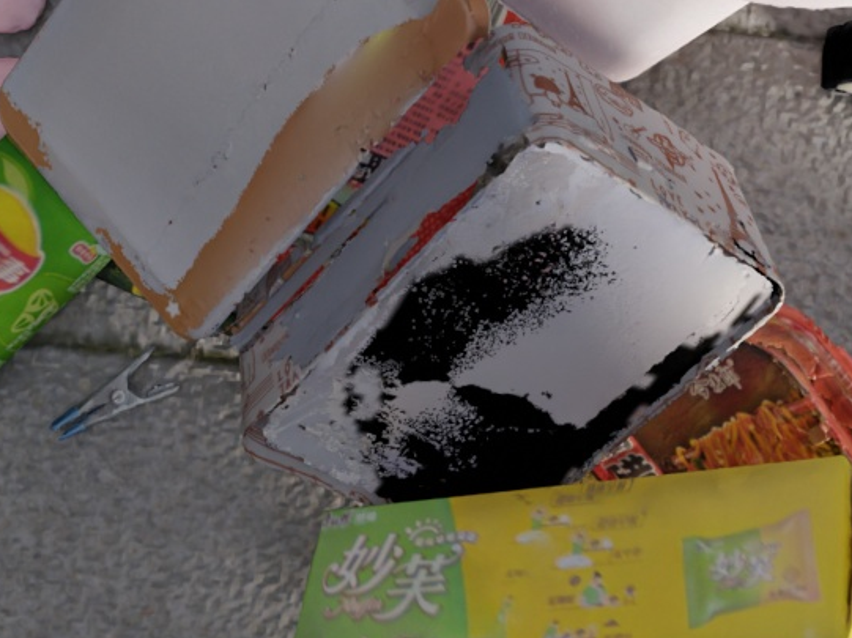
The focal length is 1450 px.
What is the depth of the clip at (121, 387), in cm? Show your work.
Endpoints: (51, 429), (158, 348)
True size ≈ 5.9 cm
Size in pixels = √((158 - 51)² + (429 - 348)²) = 134 px
Depth = focal length · true size / size in pixels = 1450 · 5.9 / 134 = 63.8 cm
